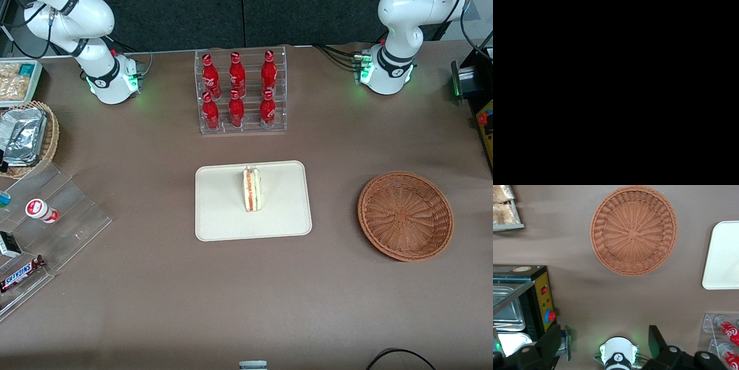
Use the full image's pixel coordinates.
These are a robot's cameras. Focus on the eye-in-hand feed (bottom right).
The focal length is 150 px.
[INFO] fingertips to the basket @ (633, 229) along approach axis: 407 millimetres
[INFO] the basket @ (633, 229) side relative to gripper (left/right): Right
